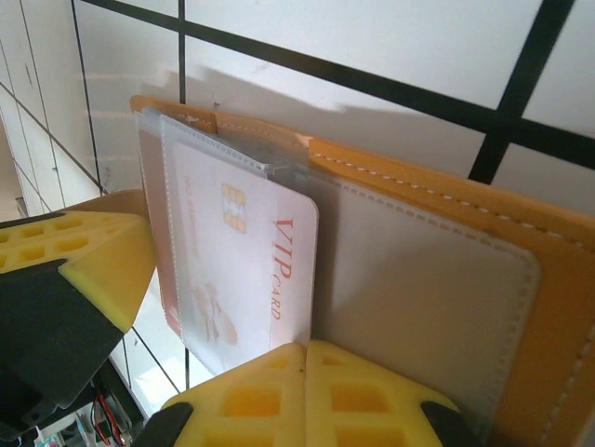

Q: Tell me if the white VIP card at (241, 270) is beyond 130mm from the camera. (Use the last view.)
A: no
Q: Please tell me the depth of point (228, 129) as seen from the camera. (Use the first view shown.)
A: roughly 106mm
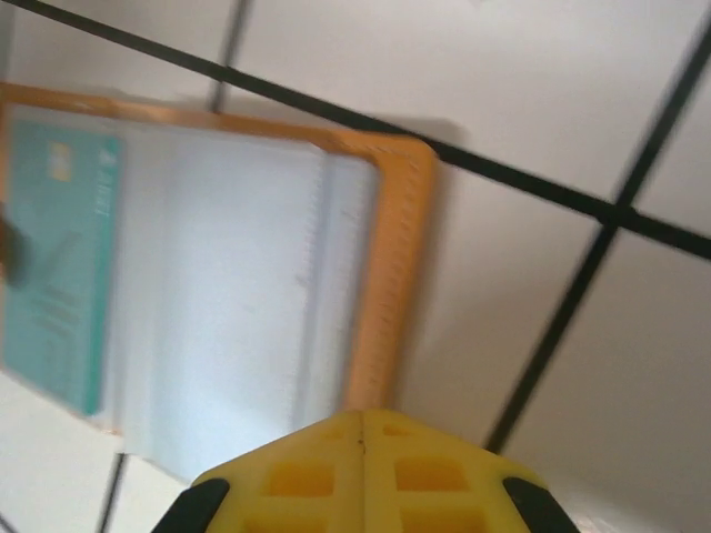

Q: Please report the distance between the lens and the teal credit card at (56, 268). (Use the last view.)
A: roughly 139mm
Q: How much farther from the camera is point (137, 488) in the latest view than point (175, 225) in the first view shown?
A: 26mm
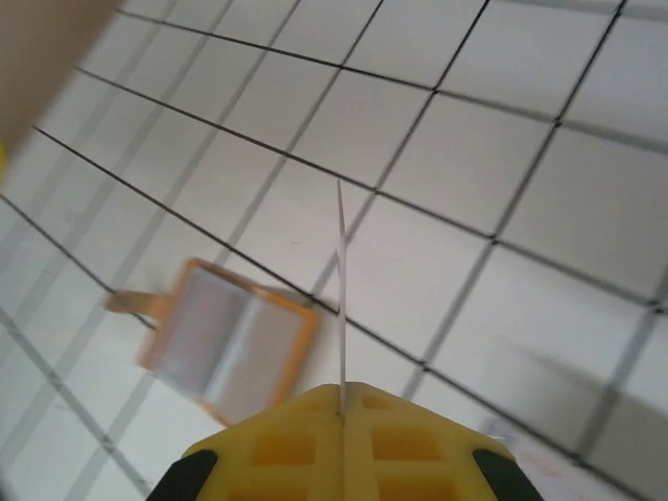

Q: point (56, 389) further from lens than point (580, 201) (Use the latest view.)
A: yes
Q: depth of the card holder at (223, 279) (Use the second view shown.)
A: roughly 96mm
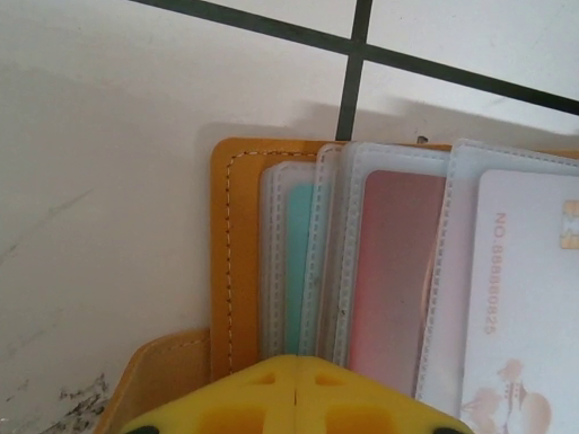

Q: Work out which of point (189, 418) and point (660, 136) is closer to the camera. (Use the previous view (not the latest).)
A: point (660, 136)
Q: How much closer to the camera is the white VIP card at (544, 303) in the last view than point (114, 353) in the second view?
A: 30mm
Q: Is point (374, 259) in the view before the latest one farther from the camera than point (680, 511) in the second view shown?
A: yes
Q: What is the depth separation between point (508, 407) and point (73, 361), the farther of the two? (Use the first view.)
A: roughly 65mm
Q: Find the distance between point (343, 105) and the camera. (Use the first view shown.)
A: roughly 78mm
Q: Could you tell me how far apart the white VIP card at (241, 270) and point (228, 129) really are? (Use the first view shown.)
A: roughly 41mm
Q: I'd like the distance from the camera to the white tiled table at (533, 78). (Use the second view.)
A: roughly 85mm
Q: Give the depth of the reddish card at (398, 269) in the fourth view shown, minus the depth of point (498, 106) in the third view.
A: -225mm
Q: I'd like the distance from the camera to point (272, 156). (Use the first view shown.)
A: roughly 84mm
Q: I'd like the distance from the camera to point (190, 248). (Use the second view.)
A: roughly 99mm
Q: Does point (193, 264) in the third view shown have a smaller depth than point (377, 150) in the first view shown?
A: no
